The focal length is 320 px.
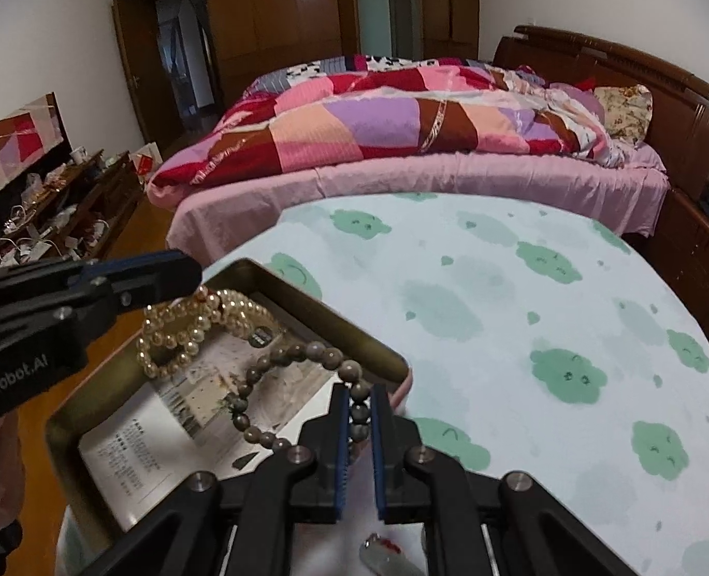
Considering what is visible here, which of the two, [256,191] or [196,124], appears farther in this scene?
[196,124]

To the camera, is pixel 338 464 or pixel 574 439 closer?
pixel 338 464

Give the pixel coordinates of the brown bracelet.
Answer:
(287, 358)

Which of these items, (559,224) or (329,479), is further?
(559,224)

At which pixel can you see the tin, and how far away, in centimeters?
[241, 275], 22.4 centimeters

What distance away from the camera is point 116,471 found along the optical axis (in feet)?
0.454

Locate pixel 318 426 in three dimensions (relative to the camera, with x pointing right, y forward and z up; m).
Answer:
(-0.011, 0.090, -0.042)

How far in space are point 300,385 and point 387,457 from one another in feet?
0.425

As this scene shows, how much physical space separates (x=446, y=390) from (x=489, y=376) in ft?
0.107

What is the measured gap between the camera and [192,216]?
28.71 inches

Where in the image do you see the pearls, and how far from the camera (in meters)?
[194, 322], 0.136 meters

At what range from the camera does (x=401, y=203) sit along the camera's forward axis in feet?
1.108

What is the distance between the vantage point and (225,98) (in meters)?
2.553

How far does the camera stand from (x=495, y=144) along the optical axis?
2.677 ft

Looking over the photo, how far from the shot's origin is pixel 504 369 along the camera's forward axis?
198 mm

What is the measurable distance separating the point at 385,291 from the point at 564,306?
156 mm

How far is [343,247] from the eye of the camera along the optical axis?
0.288 metres

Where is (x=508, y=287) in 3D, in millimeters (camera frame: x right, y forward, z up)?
(131, 247, 2)

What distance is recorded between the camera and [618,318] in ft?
0.689

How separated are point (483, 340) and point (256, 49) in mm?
3253
